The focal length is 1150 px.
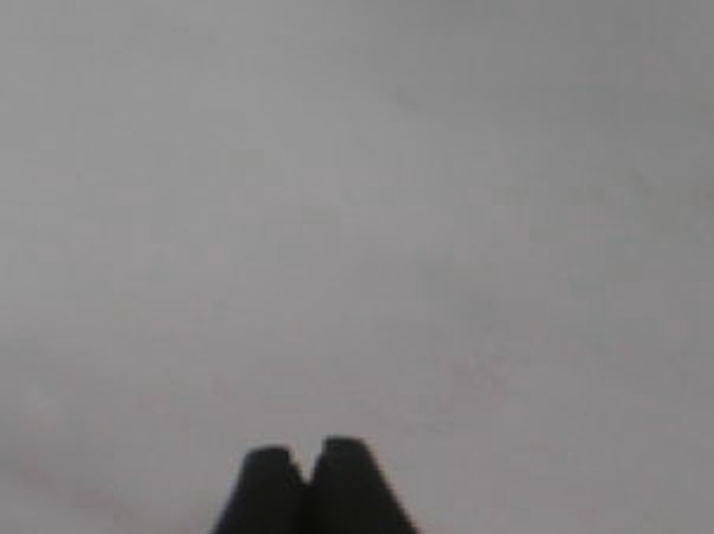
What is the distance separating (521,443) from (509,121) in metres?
0.045

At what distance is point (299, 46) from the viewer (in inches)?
6.61

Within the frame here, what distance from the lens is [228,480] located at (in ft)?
0.576

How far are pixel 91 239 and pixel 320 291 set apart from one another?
3.8 centimetres

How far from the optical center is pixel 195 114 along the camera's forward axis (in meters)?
0.173

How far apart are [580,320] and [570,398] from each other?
0.011m

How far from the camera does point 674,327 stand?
0.515 ft

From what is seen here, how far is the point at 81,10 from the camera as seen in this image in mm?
177

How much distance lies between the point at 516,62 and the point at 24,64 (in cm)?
7.7

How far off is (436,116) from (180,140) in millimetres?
39

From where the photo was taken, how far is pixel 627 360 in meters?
0.159

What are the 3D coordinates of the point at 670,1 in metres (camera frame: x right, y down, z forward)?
(0.042, -0.035, 0.155)

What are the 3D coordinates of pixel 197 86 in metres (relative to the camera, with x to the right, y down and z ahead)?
(-0.024, -0.027, 0.173)

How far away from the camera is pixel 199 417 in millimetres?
176

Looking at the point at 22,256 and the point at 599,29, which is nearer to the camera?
the point at 599,29

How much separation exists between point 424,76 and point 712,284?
4.8 cm

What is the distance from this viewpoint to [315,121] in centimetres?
16.8

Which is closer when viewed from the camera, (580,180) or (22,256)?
(580,180)

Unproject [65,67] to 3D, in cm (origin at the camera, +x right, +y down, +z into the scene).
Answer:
(-4.6, -3.1, 17.8)

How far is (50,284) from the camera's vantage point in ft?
0.595

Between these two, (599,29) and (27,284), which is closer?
(599,29)
